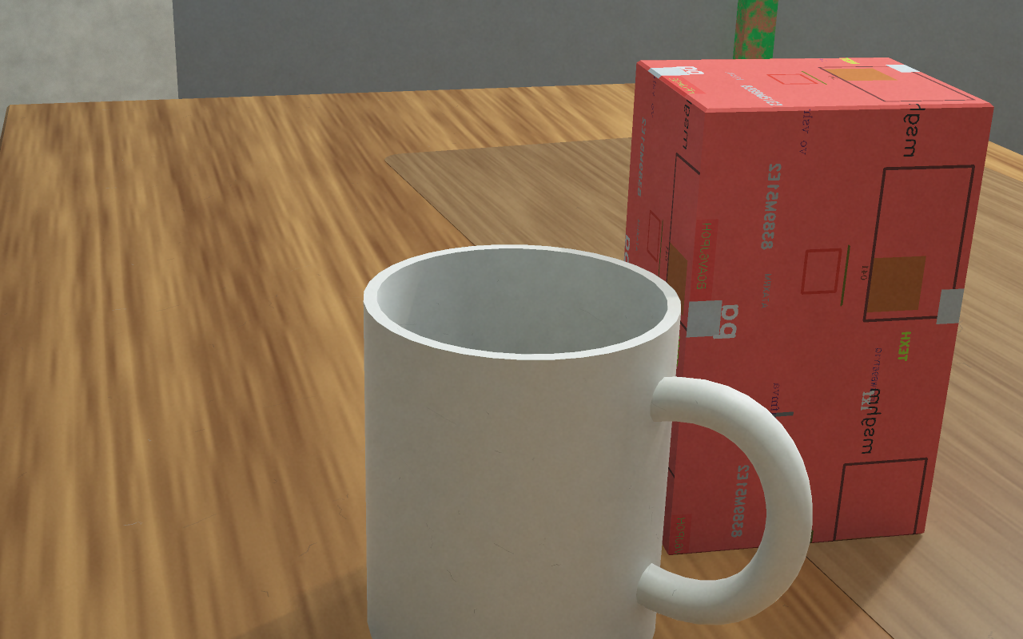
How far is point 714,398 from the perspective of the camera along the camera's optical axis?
0.954 ft

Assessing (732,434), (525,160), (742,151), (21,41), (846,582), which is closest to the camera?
(732,434)

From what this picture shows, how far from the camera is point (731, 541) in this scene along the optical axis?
37.2 centimetres

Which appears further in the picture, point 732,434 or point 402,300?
point 402,300

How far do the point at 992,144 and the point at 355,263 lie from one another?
41.6cm

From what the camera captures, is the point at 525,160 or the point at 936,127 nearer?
the point at 936,127

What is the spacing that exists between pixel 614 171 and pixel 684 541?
0.378 meters

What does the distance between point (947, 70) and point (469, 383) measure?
3.574 meters

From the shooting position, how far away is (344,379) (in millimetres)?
471

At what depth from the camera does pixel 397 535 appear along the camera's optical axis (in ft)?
1.011

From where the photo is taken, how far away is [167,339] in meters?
0.498

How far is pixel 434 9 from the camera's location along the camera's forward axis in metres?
3.906

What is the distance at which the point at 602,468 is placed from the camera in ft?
0.963

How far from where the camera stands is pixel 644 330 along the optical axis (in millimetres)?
330

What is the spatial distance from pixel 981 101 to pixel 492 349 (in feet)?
0.450

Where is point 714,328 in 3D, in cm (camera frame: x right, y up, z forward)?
(5.1, -0.2, 34.6)

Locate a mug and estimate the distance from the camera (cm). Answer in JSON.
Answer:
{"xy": [546, 452], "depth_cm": 28.7}

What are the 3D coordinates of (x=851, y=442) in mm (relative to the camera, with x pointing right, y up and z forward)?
(91, -33, 367)
